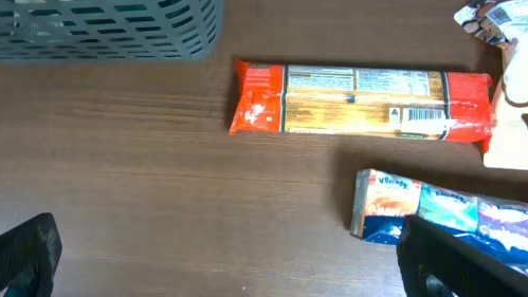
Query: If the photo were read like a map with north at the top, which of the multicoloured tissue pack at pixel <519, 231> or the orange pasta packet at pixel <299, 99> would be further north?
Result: The orange pasta packet.
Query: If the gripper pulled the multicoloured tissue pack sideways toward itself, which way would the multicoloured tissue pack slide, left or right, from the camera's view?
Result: Left.
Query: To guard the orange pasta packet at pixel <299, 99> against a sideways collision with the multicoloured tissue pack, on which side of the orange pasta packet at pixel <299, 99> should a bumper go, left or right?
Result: Right.
